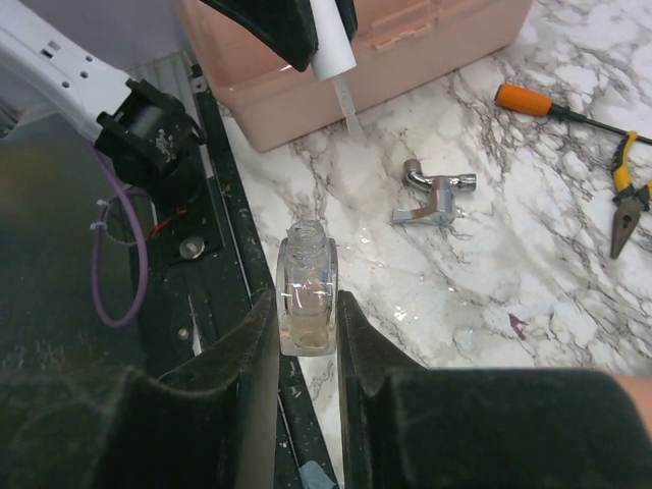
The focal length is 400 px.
1. If a robot used the bottle @ column 307, row 269's position as its estimate of where the orange handle is, which way would that estimate be off in the image, right or left?
Left.
2. In the camera image, which way should you move to go from the orange handle toward the bottle @ column 307, row 269, right or left?
Left.
3. If a grayscale depth render shows close things white and distant things black, which would be whiter, the bottle @ column 307, row 269 or the orange handle?
The bottle.
